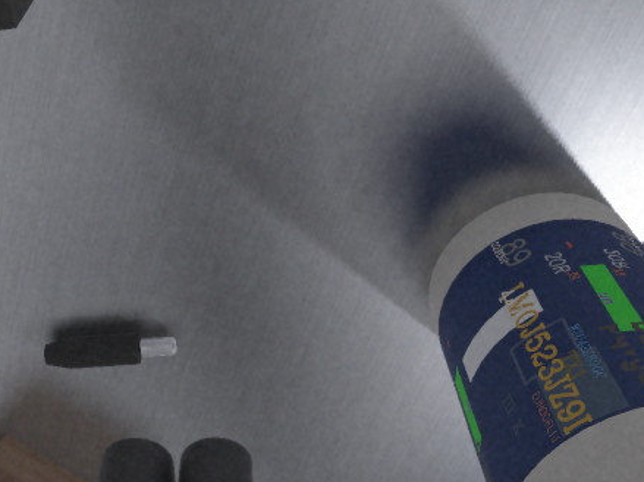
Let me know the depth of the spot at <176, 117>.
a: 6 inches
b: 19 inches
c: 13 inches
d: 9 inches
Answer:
d
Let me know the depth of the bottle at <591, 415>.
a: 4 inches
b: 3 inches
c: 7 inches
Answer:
c
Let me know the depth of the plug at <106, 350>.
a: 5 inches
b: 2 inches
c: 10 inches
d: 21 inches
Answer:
c
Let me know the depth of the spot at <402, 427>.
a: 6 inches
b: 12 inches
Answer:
b
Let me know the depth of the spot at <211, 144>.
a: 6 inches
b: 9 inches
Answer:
b
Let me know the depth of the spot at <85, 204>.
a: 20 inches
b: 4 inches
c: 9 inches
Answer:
c
